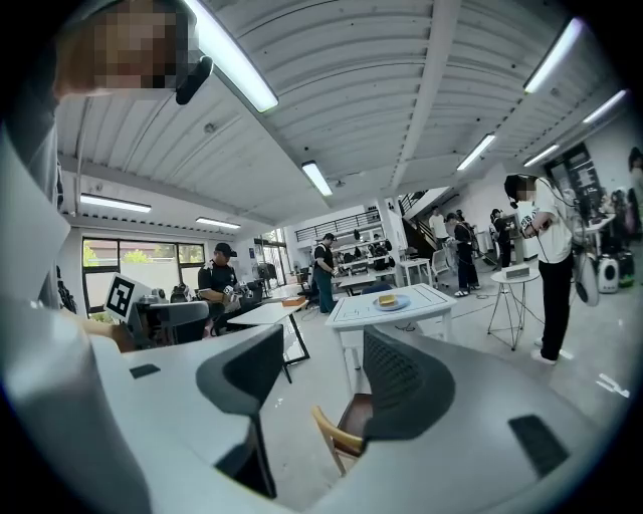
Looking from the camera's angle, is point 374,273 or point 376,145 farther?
point 374,273

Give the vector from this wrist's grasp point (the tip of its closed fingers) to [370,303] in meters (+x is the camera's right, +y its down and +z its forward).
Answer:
(0.372, 0.313, 0.983)

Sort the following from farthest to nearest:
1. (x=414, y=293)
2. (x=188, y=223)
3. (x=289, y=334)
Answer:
1. (x=188, y=223)
2. (x=289, y=334)
3. (x=414, y=293)

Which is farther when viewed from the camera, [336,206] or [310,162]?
[336,206]

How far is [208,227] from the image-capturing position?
403.0 cm

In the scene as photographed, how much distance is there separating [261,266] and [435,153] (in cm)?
567.2

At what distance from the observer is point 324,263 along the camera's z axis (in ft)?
9.630

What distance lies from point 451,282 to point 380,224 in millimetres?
2341

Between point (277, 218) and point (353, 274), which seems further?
point (277, 218)

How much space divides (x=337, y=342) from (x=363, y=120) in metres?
2.507

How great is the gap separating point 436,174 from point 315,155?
3305 millimetres

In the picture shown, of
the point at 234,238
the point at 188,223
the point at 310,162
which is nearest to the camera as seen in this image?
the point at 310,162

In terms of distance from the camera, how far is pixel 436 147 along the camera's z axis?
2115mm

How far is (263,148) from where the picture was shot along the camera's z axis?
70.11 inches

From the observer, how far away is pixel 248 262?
199.47 inches

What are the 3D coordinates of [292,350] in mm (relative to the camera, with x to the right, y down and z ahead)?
(-418, 1377, 1954)

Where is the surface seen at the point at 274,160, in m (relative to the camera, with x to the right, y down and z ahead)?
(-0.737, -1.492, 2.090)

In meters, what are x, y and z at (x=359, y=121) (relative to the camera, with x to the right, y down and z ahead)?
(0.498, -1.790, 1.615)

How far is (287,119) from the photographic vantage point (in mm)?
1433

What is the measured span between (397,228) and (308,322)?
474.3cm

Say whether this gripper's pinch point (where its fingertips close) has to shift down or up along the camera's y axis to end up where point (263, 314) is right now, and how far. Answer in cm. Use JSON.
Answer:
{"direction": "down", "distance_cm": 58.0}

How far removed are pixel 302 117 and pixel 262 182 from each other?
4.856ft

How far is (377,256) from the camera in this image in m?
3.671

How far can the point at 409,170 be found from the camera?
2.985 m

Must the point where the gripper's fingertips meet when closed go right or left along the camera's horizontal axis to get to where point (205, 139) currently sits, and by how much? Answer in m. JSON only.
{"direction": "left", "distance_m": 1.404}

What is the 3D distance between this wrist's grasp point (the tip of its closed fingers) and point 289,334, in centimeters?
285.5

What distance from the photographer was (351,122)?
1626mm
